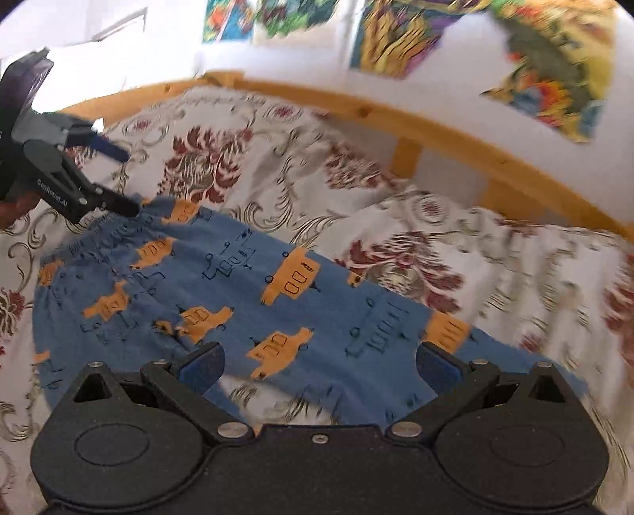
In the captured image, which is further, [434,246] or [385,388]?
[434,246]

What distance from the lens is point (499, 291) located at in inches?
12.13

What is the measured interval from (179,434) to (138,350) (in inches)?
10.76

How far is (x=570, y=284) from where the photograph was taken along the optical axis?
0.897ft

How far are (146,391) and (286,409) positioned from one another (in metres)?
0.201

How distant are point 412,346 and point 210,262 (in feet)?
0.856

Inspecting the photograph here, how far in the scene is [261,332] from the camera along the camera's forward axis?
323 millimetres

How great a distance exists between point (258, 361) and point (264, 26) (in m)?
0.804

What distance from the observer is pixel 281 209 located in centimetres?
45.8

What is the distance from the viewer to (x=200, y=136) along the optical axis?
448mm

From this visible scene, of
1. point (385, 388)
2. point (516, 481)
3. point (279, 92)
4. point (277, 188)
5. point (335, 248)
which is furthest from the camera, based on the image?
point (279, 92)

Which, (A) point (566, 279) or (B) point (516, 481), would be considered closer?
(B) point (516, 481)

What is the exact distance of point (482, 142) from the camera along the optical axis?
443mm

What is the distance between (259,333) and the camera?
0.323 meters

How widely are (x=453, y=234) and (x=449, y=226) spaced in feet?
0.068

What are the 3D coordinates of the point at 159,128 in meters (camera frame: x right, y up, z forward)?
(-0.299, 0.264, 0.439)

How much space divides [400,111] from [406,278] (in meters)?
0.356

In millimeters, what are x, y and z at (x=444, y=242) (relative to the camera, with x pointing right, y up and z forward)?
(185, 45, 420)

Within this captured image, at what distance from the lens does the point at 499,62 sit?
381mm

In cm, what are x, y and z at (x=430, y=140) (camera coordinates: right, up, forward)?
(20.4, 24.8, 49.4)

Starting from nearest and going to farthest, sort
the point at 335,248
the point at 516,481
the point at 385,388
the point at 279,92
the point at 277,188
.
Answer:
1. the point at 516,481
2. the point at 385,388
3. the point at 335,248
4. the point at 277,188
5. the point at 279,92

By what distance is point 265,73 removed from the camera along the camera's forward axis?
0.655 m
